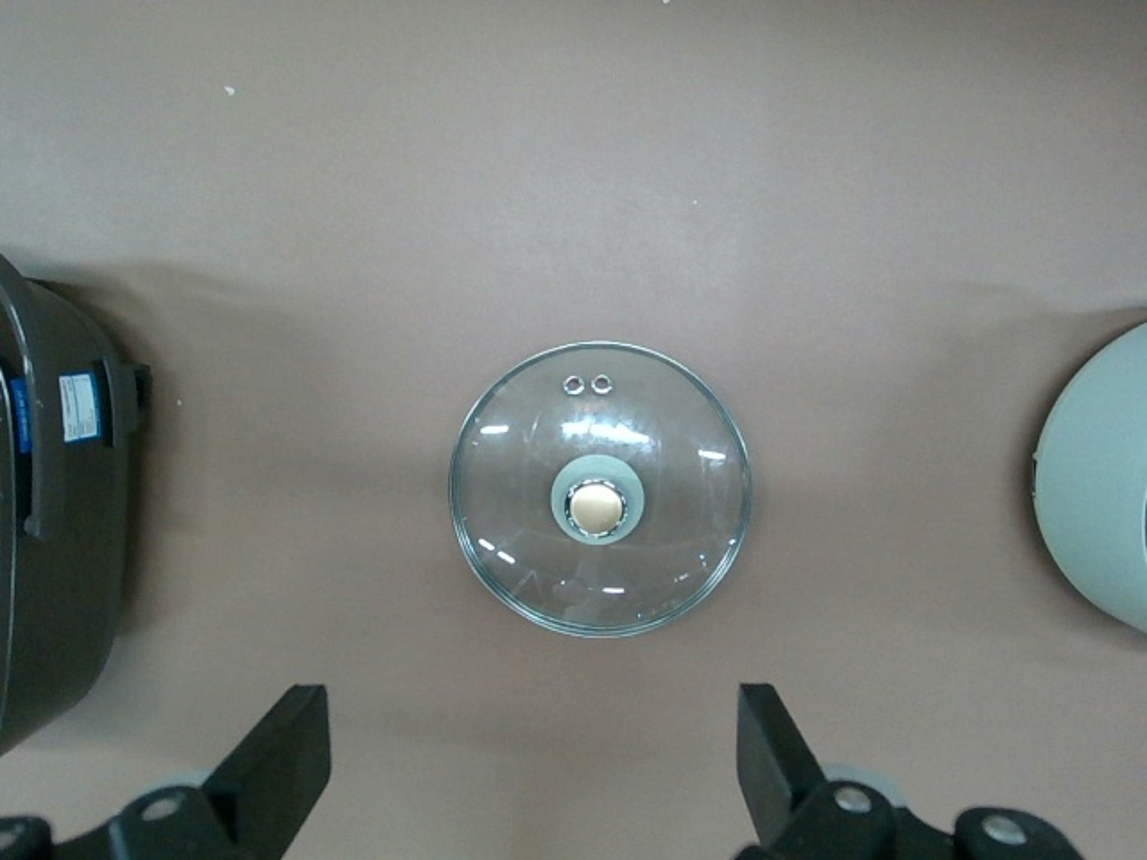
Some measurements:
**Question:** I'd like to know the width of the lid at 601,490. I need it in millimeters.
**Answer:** Maybe 227 millimeters.

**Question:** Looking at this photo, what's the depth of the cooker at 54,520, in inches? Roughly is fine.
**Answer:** Close to 16 inches.

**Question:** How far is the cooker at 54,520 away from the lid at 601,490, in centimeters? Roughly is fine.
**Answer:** The distance is about 34 centimeters.

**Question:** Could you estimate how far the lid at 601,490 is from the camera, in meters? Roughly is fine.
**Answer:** 0.50 meters or so.

